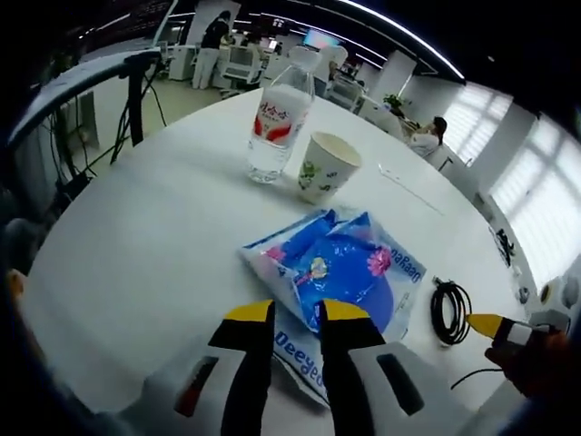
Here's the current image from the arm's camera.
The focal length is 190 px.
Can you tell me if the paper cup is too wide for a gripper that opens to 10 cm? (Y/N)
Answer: N
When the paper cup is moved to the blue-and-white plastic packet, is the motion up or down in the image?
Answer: down
